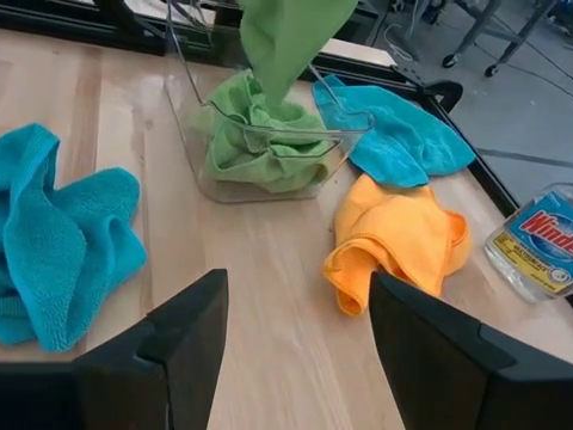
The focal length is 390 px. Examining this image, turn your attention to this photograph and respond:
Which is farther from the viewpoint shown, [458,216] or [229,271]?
[458,216]

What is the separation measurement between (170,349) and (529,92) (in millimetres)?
4360

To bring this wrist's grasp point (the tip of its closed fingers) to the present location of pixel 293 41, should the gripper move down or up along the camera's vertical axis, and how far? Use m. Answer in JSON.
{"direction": "up", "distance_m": 0.145}

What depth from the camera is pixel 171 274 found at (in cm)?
31.8

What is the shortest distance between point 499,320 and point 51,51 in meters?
0.597

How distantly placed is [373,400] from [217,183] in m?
0.234

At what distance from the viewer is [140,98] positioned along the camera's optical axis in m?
0.450

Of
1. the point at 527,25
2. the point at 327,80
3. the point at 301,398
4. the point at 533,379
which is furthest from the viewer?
the point at 527,25

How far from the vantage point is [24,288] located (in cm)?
21.5

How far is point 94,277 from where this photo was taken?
0.265 metres

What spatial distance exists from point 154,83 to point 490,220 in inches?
18.89

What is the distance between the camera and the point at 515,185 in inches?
93.37

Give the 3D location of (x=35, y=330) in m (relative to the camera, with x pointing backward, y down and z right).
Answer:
(-0.221, 0.069, -0.150)

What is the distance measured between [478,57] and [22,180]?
170.53 inches

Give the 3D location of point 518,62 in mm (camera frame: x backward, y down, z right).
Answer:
(-4130, -1575, 2395)

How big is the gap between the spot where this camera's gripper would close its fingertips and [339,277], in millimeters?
232

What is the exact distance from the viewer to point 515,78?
376.8 cm

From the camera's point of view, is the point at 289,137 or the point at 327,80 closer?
the point at 289,137

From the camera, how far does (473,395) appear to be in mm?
64

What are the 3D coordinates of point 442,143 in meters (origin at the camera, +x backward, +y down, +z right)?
(-0.586, -0.105, 0.229)

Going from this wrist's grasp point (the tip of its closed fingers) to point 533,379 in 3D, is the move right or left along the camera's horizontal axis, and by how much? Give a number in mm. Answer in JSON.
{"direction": "right", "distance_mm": 30}

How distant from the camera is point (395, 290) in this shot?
9.2 cm

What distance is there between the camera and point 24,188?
0.229 m

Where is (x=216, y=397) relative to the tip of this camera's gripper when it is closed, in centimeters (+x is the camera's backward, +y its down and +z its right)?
(-16.0, 11.0, -5.4)

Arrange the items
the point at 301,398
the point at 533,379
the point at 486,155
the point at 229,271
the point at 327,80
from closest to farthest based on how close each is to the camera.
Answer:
the point at 533,379 → the point at 301,398 → the point at 229,271 → the point at 327,80 → the point at 486,155

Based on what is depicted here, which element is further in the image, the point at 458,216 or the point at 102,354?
the point at 458,216

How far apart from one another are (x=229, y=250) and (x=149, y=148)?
0.478 ft
